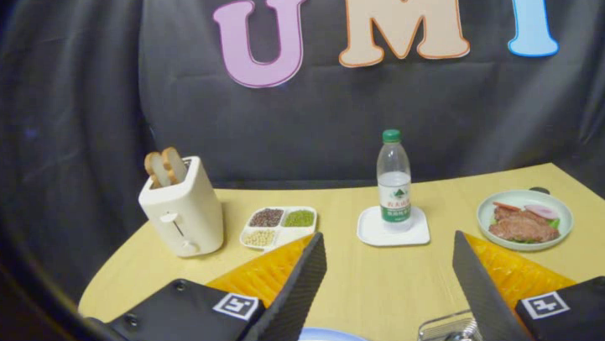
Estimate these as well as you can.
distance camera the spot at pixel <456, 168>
The camera is 69.0 centimetres from the spot at pixel <456, 168>.
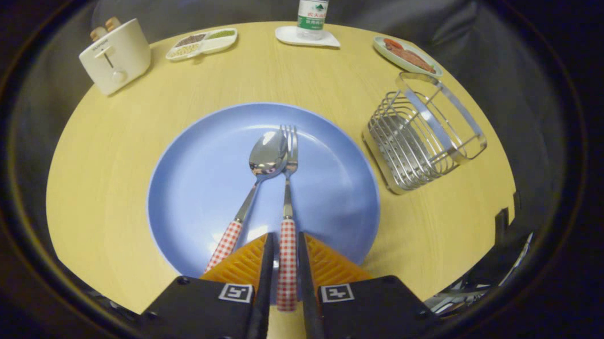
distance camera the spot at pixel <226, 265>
The camera is 9.1 centimetres from the spot at pixel <226, 265>.
